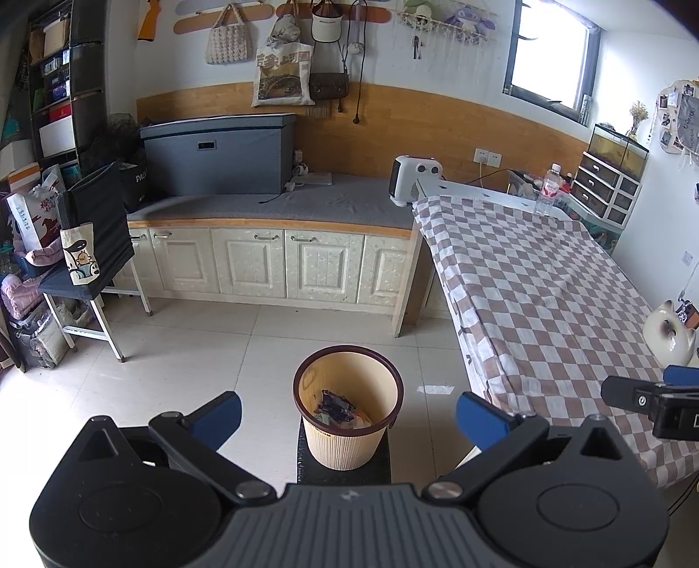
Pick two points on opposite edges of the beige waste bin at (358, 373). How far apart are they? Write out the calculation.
True size: about 23.1 cm
Edges: (302, 419), (403, 389)
Size in pixels = sqrt((403 - 302)^2 + (419 - 389)^2) = 105 px
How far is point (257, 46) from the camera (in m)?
1.17
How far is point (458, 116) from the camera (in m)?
1.45
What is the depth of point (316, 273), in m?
1.49
